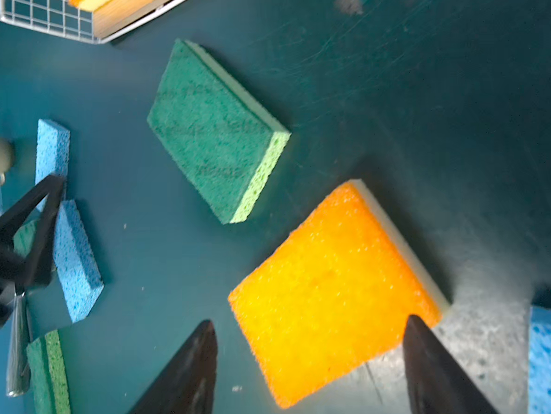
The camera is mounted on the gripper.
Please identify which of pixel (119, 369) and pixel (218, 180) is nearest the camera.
pixel (218, 180)
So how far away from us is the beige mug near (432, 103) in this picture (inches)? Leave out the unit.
no beige mug visible
